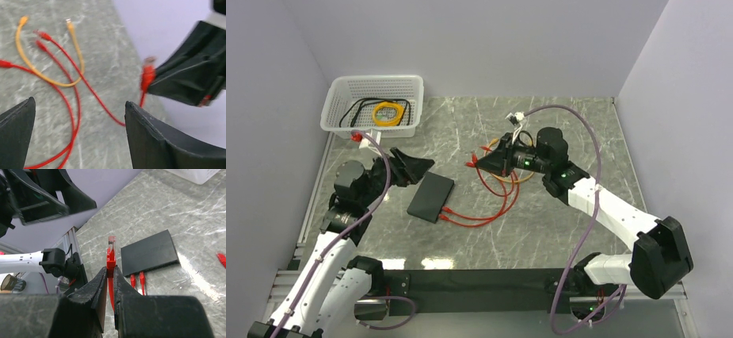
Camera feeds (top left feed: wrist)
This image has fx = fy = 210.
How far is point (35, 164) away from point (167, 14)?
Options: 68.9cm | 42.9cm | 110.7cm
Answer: 68.9cm
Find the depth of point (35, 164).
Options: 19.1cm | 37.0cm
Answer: 37.0cm
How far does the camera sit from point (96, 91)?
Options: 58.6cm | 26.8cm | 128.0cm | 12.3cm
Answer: 58.6cm
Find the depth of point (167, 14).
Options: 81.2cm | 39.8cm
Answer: 81.2cm
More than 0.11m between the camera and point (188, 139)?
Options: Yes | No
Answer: No
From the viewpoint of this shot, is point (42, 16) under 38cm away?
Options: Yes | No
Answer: No
